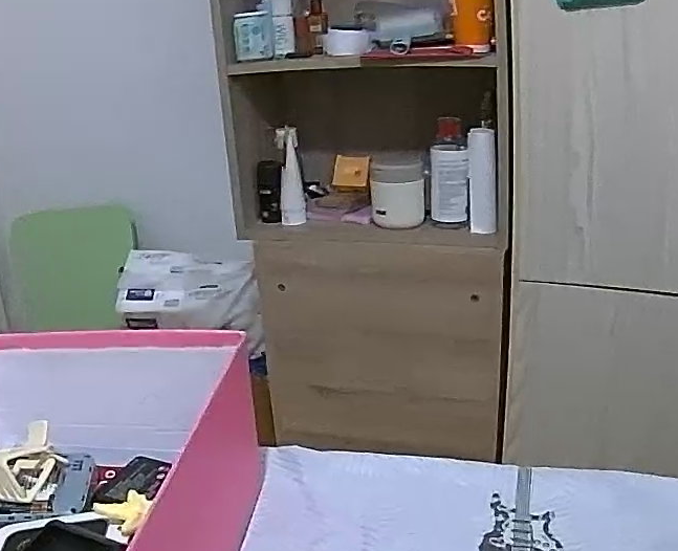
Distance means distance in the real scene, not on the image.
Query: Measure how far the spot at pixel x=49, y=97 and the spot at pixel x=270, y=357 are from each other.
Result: 0.89 metres
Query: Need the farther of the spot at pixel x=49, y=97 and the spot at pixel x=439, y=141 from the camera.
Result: the spot at pixel x=49, y=97
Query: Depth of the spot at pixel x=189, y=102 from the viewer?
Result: 1.74 metres
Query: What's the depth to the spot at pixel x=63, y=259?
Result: 1.93 metres
